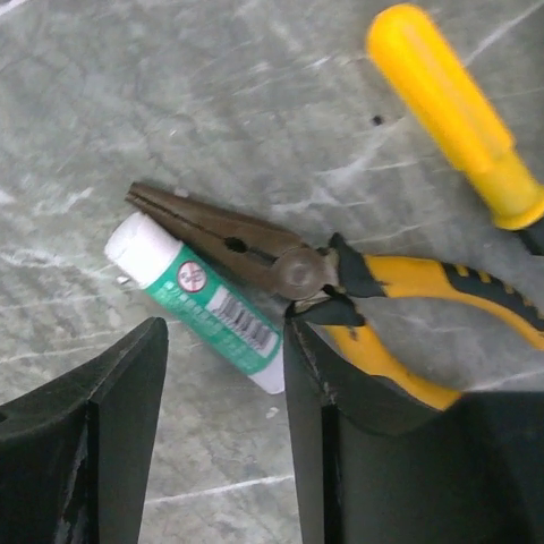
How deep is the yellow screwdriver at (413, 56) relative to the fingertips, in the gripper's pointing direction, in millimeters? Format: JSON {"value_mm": 55}
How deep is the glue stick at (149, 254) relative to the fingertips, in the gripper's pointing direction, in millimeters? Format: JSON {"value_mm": 16}
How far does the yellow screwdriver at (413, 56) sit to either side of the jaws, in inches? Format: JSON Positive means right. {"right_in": 2}
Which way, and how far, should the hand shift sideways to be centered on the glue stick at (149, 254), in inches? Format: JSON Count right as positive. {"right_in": -1}
